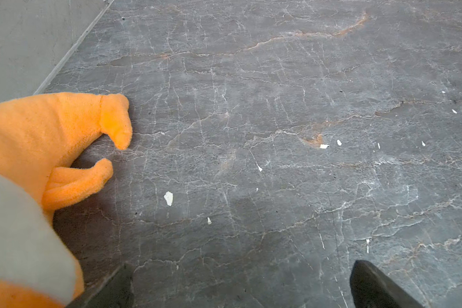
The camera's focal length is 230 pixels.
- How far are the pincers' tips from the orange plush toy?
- Around 8.9 cm, I'd say.
